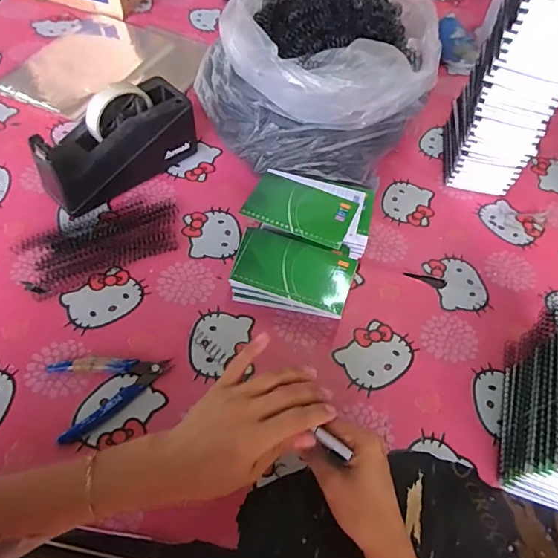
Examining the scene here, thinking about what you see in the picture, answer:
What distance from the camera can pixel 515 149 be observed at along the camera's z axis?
610 millimetres

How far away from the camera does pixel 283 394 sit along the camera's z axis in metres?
0.401

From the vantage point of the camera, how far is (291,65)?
1.726 ft

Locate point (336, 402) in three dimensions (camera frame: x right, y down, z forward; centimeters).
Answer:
(6.2, 13.1, 49.7)

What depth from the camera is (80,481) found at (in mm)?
376

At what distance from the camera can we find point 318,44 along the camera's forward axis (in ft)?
1.813

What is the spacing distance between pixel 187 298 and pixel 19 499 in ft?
0.860

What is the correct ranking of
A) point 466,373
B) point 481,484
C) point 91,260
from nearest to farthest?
point 481,484, point 466,373, point 91,260

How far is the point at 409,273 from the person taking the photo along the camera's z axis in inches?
23.62

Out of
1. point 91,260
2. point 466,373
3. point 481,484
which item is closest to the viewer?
point 481,484

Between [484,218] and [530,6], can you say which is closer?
[530,6]

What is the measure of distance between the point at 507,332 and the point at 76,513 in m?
0.482

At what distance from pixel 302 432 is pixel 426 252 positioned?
331 millimetres

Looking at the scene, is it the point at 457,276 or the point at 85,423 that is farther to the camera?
the point at 457,276

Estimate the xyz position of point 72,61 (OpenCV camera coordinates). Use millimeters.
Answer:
(-383, -407, 888)

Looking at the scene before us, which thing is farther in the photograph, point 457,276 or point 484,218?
point 484,218

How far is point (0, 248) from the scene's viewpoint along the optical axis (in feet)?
1.942

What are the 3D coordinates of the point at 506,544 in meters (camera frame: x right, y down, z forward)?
(0.214, 0.249, 0.435)

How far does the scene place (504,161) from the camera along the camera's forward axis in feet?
2.070

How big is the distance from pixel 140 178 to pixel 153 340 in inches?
9.68

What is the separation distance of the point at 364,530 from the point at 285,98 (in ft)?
1.549

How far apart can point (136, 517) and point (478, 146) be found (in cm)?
59.2

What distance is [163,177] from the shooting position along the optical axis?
2.205 feet
